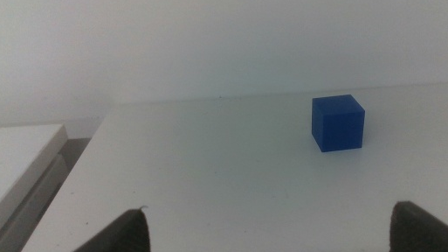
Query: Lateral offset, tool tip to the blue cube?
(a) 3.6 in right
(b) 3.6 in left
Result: a
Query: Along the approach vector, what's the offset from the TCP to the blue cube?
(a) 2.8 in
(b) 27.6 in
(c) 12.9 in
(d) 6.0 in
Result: c
